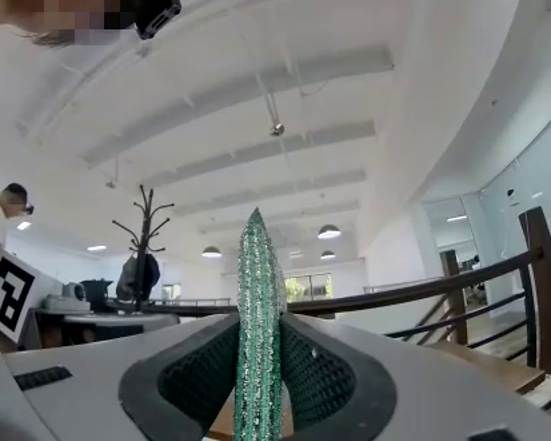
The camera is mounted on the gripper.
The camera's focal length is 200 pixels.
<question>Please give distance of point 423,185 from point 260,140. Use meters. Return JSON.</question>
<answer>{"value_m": 3.01}</answer>
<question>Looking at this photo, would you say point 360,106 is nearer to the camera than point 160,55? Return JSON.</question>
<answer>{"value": false}</answer>
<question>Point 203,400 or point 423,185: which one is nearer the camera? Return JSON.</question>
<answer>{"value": "point 203,400"}</answer>
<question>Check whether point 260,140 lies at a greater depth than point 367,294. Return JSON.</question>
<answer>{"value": true}</answer>
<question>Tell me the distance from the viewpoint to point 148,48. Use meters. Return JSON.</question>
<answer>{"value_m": 1.68}</answer>
